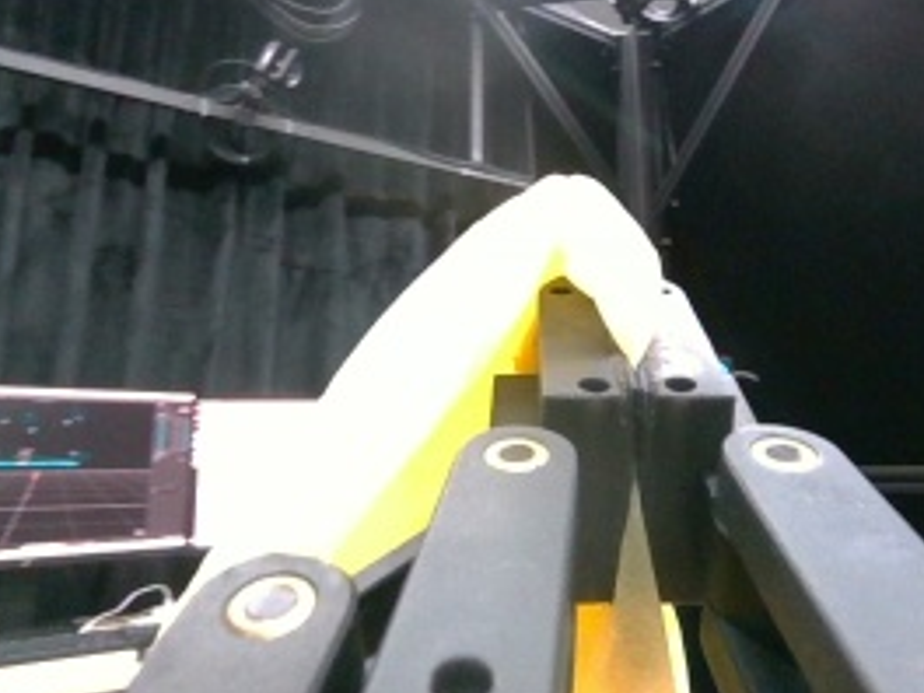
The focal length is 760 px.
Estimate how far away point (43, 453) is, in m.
1.55
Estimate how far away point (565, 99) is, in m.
1.74
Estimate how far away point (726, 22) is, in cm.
162.1
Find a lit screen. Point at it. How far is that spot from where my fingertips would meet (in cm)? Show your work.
Where the fingertips would meet: at (595, 347), depth ~ 11.4 cm
Lit screen: at (15, 481), depth ~ 151.5 cm
Ahead = object depth - fingertip depth = 151.5 - 11.4 = 140.1 cm
Right of the fingertips ~ -104.4 cm
Down from the fingertips ~ 36.3 cm
Distance = sqrt(ahead**2 + right**2 + down**2) = sqrt(140.1**2 + (-104.4)**2 + 36.3**2) = 178.5 cm
